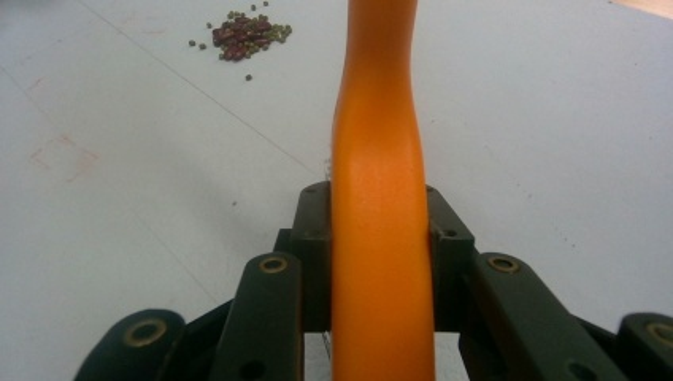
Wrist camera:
Where along the depth axis is the point at x=248, y=161, counting from the camera?

0.226 m.

How far does the camera sit from the point at x=230, y=262?

0.190 m.

Depth check: which is nearer the camera, the point at x=142, y=81 or the point at x=132, y=250?

The point at x=132, y=250.

I want the one farther from the camera, the point at x=443, y=261 or the point at x=230, y=69.

The point at x=230, y=69.

What distance separates the point at x=345, y=19 from the camera?

0.301 m.

distance from the point at x=443, y=261 to the point at x=230, y=69?

0.253 m.

